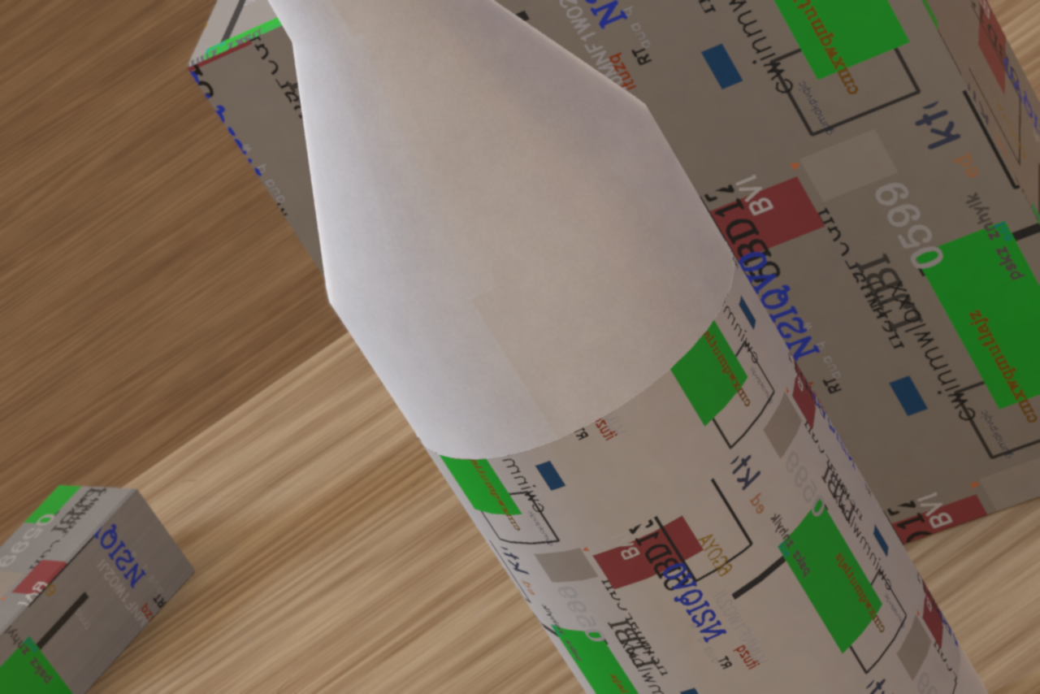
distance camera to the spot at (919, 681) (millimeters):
681
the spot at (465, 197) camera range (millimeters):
615
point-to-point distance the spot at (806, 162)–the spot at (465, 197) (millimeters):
168
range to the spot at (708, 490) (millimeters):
643
